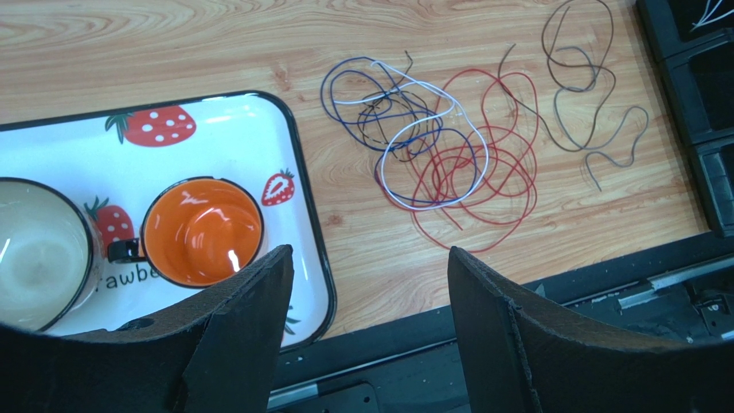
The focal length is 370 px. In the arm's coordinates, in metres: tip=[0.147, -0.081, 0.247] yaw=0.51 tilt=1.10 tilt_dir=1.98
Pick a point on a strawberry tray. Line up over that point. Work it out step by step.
Strawberry tray: at (250, 129)
Spot straight below the gripper: (329, 278)
Offset right in the picture: about -0.089 m
Offset up in the picture: about 0.154 m
Picture right, in the arm's axes = (cos(yaw), sin(yaw)) = (cos(0.51), sin(0.51)) = (0.873, 0.488)
Picture up, in the arm's axes = (-sin(yaw), cos(yaw)) = (-0.488, 0.873)
Move = offset right * picture right + offset up * picture up = -0.089 * (0.873, 0.488) + 0.154 * (-0.488, 0.873) = (-0.153, 0.091) m
New position = tip + move = (0.147, -0.081) + (-0.153, 0.091) = (-0.006, 0.010) m
Length of the move = sqrt((-0.153)^2 + 0.091^2) = 0.178 m
Lined up to begin with (within 0.02 m)? 0.178 >= 0.02, so no
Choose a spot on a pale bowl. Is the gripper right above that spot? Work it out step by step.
Pale bowl: at (35, 254)
Spot straight below the gripper: (329, 278)
Offset right in the picture: about -0.262 m
Offset up in the picture: about 0.017 m
Picture right, in the arm's axes = (cos(yaw), sin(yaw)) = (cos(0.51), sin(0.51)) = (0.873, 0.488)
Picture up, in the arm's axes = (-sin(yaw), cos(yaw)) = (-0.488, 0.873)
Move = offset right * picture right + offset up * picture up = -0.262 * (0.873, 0.488) + 0.017 * (-0.488, 0.873) = (-0.237, -0.113) m
New position = tip + move = (0.147, -0.081) + (-0.237, -0.113) = (-0.090, -0.194) m
Length of the move = sqrt((-0.237)^2 + (-0.113)^2) = 0.263 m
Lined up (within 0.02 m)? 0.263 >= 0.02, so no
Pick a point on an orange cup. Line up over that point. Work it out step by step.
Orange cup: at (203, 230)
Spot straight below the gripper: (329, 278)
Offset right in the picture: about -0.123 m
Offset up in the picture: about 0.044 m
Picture right, in the arm's axes = (cos(yaw), sin(yaw)) = (cos(0.51), sin(0.51)) = (0.873, 0.488)
Picture up, in the arm's axes = (-sin(yaw), cos(yaw)) = (-0.488, 0.873)
Move = offset right * picture right + offset up * picture up = -0.123 * (0.873, 0.488) + 0.044 * (-0.488, 0.873) = (-0.129, -0.022) m
New position = tip + move = (0.147, -0.081) + (-0.129, -0.022) = (0.018, -0.103) m
Length of the move = sqrt((-0.129)^2 + (-0.022)^2) = 0.131 m
Lined up to begin with (within 0.02 m)? 0.131 >= 0.02, so no
